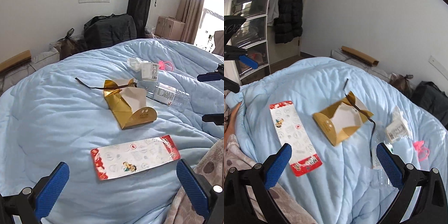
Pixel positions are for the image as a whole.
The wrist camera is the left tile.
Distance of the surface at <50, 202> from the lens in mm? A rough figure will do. 70 mm.
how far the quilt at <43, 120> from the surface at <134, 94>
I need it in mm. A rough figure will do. 232 mm.
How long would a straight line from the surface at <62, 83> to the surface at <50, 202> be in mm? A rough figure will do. 336 mm.
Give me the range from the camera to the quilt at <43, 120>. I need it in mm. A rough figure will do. 283 mm.
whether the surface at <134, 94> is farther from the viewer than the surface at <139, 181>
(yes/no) Yes.
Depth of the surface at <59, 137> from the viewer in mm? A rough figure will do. 257 mm.
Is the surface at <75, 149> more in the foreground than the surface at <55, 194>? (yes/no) No.
